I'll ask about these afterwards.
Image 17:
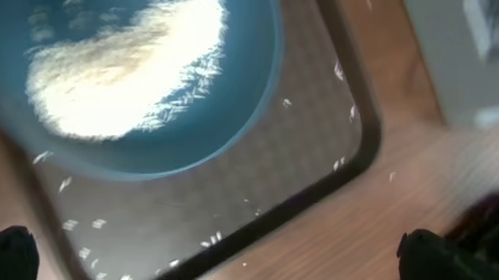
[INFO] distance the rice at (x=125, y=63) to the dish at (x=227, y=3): 93 mm.
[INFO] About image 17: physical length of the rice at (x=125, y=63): 151 mm.
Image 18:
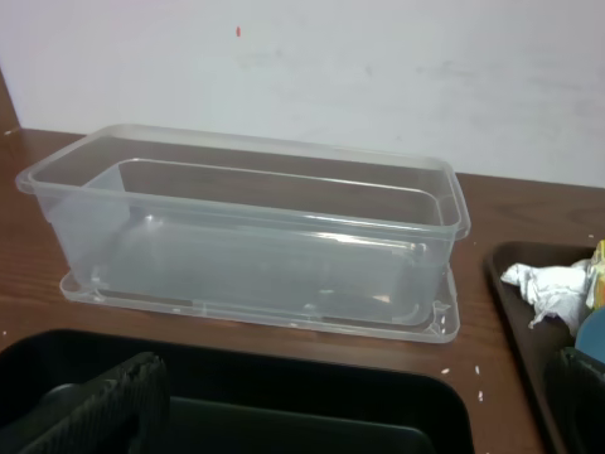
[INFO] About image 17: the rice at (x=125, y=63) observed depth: 289 mm.
